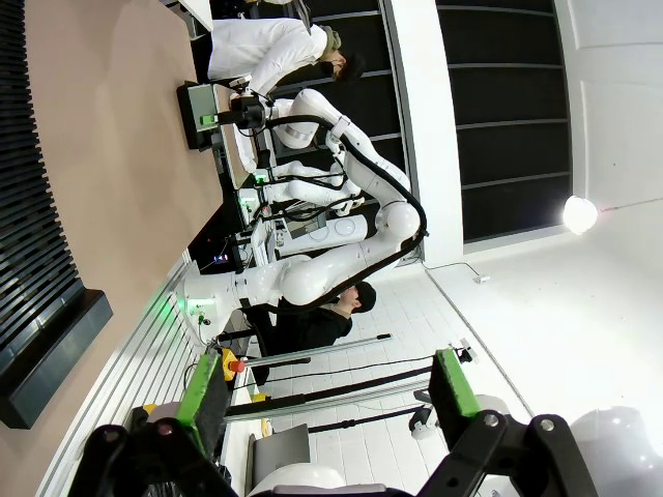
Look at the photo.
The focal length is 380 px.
What distance separates the point at <623, 340> from the point at <219, 192>? (in cm) -> 390 cm.
Is the camera closer to the point at <167, 70> than to the point at <350, 21>? Reply YES or NO. -> YES.
How far back from the lens is the point at <459, 17>? (in cm) -> 408 cm.
